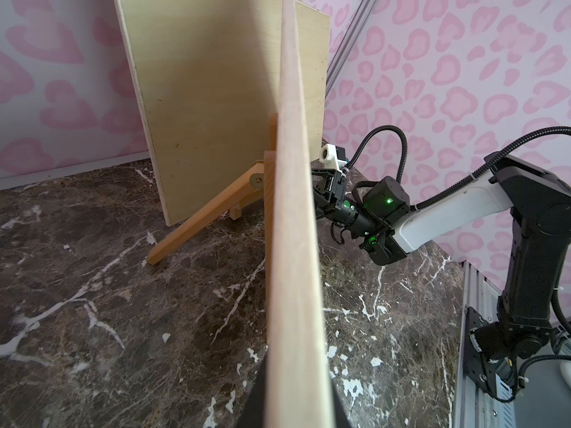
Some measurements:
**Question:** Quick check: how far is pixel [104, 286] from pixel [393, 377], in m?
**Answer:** 0.465

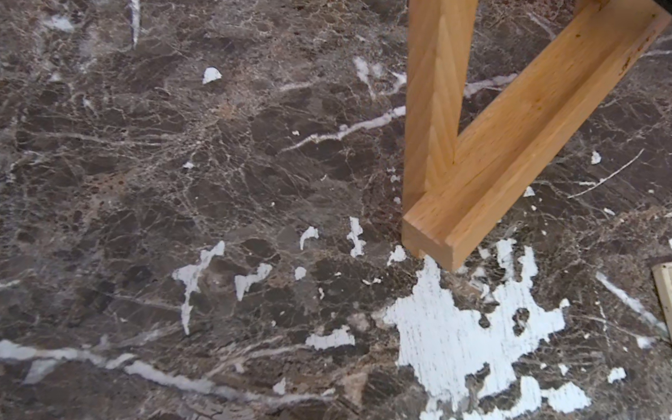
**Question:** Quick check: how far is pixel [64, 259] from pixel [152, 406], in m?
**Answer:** 0.077

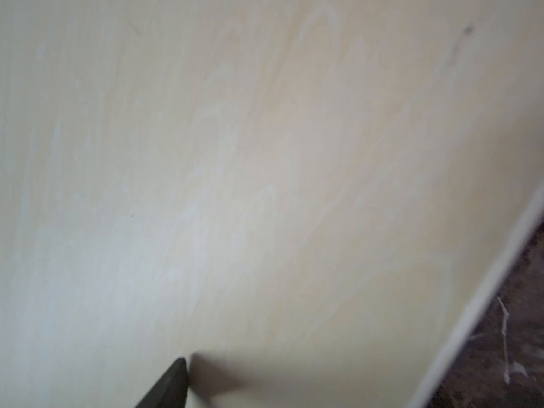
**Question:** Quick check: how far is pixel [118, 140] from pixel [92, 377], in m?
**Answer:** 0.096

